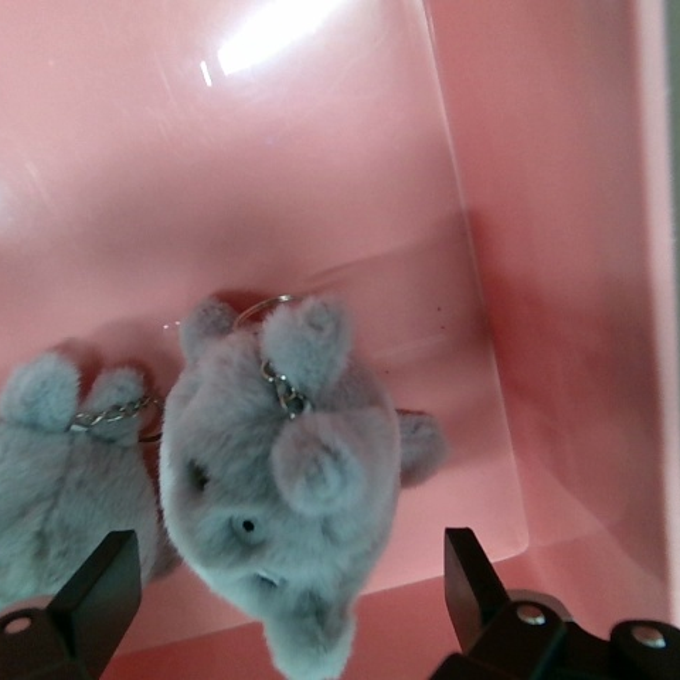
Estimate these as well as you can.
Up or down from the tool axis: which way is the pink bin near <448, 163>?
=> Move the gripper up.
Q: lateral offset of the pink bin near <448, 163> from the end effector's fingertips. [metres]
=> I'd say 0.050 m to the right.
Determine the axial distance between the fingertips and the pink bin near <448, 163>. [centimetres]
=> Close to 2.7 cm.
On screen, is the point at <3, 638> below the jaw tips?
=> Yep.
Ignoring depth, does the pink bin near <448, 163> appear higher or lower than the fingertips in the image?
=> The pink bin near <448, 163> is higher in the image.
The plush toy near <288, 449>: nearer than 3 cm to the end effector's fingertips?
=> Nope.
